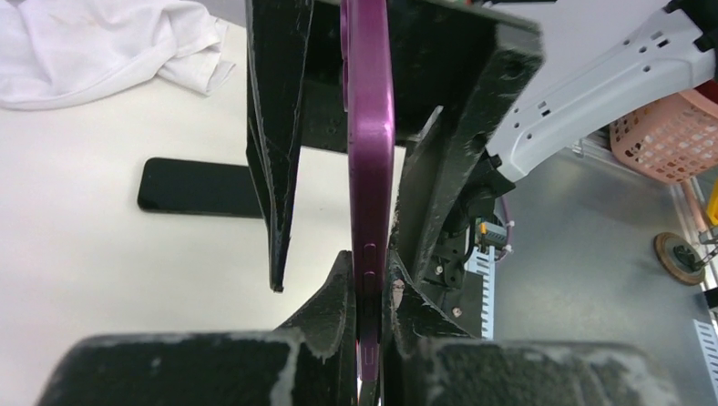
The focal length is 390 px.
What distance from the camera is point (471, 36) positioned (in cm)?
14.5

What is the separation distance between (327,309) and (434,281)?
0.409 meters

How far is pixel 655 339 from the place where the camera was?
527 millimetres

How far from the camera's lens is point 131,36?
51.9 centimetres

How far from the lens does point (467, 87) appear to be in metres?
0.152

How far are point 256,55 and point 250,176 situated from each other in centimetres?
36.8

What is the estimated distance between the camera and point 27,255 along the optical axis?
15.17 inches

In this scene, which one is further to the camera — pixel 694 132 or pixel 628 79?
pixel 694 132

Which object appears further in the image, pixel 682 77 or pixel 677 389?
pixel 677 389

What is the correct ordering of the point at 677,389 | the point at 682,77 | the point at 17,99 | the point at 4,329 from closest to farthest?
1. the point at 682,77
2. the point at 4,329
3. the point at 17,99
4. the point at 677,389

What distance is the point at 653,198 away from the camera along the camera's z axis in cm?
69.8

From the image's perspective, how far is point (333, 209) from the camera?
505 mm

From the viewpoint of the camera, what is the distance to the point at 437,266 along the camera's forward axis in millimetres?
485

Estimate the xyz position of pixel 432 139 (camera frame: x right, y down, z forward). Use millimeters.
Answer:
(33, -29, 178)

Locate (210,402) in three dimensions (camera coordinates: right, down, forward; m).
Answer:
(-0.012, 0.016, 0.031)

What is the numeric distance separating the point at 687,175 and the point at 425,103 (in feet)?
2.503

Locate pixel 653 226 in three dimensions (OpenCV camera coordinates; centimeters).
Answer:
(51.4, 4.0, 65.8)

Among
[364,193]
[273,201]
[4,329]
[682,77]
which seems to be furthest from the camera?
[4,329]

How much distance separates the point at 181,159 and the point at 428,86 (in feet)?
1.284

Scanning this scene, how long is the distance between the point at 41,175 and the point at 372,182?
493 millimetres

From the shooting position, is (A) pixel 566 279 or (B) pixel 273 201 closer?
(B) pixel 273 201

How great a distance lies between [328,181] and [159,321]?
0.828 ft

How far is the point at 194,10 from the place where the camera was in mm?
555
